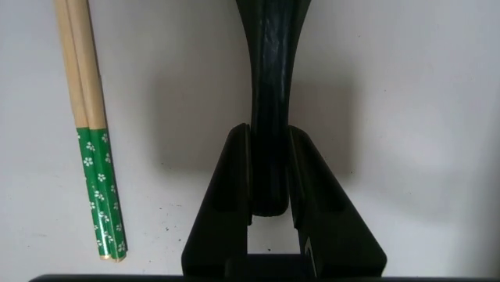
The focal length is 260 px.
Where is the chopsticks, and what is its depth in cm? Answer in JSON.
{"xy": [89, 134], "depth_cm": 12.4}
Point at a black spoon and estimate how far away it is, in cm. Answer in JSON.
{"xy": [269, 102], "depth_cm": 10.4}
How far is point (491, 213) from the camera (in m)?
0.133
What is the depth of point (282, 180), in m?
0.112
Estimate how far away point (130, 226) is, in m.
0.139
